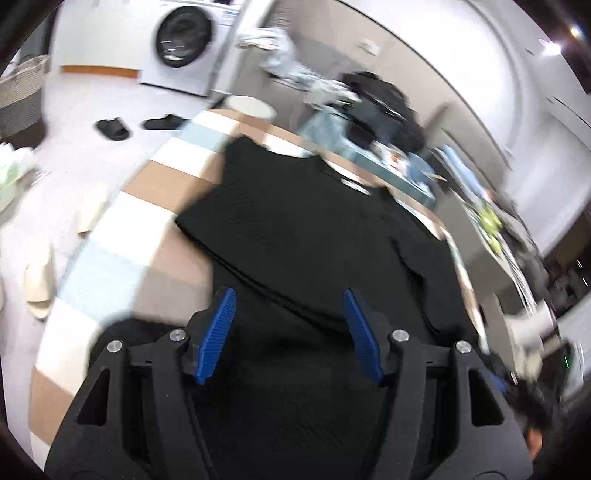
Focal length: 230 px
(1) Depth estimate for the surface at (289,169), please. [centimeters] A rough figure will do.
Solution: Roughly 35 cm.
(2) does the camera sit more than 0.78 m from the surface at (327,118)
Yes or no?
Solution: Yes.
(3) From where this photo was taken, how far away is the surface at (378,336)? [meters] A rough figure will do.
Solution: Roughly 0.07 m.
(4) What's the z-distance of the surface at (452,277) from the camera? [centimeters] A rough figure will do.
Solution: Roughly 37 cm.
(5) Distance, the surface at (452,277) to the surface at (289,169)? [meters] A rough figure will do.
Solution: Roughly 0.38 m.
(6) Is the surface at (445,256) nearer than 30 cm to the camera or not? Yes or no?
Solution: No.
